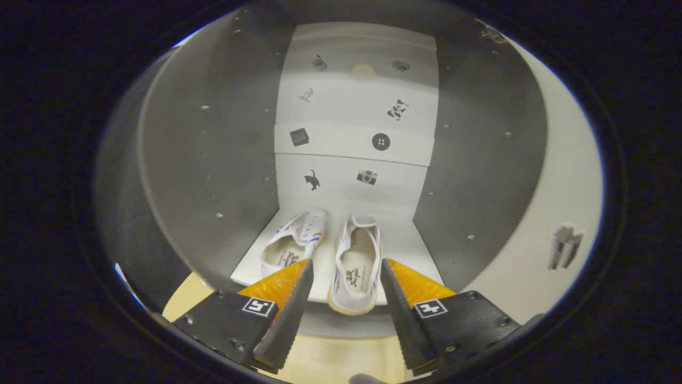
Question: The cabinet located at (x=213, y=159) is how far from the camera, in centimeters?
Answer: 16.9 cm

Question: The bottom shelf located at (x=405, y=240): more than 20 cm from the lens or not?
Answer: Yes

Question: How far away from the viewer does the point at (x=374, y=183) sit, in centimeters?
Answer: 37.9 cm

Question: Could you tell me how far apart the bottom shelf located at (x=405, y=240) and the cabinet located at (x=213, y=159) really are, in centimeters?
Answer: 37.8 cm

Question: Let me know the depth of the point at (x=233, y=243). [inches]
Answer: 9.0 in

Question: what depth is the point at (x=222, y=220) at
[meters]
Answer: 0.203 m

